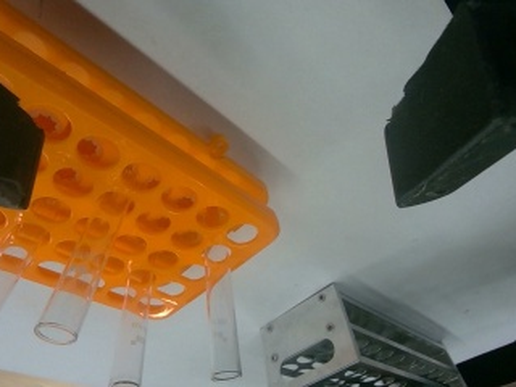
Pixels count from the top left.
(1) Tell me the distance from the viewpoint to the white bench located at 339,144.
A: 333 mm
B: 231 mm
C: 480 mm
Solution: B
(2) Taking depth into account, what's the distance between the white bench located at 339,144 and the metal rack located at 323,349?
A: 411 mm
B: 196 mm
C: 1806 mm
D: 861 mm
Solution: B
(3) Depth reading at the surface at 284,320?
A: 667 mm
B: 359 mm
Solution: B
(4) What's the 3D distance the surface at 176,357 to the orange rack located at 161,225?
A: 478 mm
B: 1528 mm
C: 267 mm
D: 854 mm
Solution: C
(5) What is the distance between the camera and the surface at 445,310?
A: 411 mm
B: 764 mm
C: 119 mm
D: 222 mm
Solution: A
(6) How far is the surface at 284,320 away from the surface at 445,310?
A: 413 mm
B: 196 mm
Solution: B
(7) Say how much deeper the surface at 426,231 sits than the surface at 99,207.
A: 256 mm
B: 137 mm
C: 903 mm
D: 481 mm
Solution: B
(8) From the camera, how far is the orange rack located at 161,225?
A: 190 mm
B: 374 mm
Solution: A
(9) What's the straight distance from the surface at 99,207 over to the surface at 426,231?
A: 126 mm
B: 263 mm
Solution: B
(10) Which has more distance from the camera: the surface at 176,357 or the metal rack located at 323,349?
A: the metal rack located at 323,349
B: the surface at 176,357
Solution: B
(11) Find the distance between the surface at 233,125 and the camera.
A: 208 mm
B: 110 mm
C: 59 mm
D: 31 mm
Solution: A
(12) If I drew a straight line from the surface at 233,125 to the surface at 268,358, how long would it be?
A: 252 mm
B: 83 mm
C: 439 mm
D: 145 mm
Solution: A
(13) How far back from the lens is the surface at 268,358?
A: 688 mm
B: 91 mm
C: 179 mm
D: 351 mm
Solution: D
